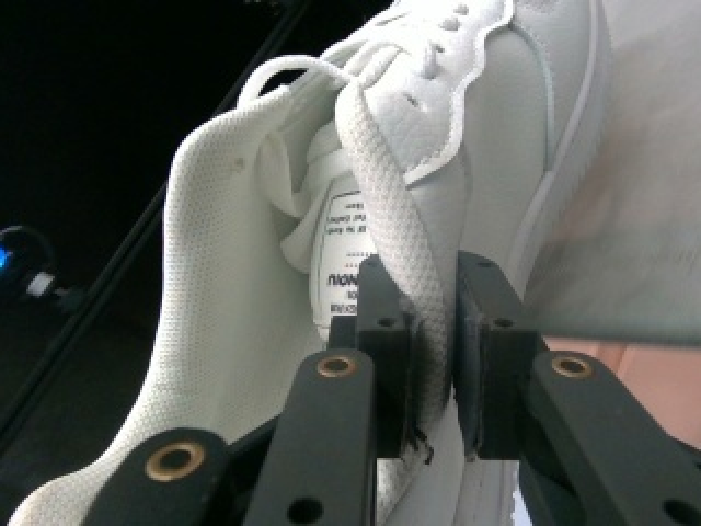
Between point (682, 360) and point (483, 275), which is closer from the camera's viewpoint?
point (483, 275)

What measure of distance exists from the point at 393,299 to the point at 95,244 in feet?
3.678

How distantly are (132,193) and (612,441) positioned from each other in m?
1.176

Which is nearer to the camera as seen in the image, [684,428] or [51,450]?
[684,428]

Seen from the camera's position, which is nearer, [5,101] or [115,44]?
[5,101]

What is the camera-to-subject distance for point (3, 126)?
990 mm

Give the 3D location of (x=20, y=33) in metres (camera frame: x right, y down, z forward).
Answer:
(-0.656, -0.459, 0.997)

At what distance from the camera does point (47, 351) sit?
1013 mm

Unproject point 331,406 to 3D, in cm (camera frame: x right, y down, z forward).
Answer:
(-0.2, 1.9, 6.2)

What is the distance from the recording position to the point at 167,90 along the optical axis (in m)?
1.131

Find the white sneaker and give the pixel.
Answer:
[404,141]

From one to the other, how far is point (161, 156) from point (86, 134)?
0.491 feet

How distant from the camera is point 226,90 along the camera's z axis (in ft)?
3.911

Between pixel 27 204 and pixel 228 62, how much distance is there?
552 millimetres

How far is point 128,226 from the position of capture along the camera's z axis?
3.578ft

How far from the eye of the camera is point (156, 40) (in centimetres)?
112.1

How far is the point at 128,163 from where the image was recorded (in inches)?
43.01

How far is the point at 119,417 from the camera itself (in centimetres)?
109.8
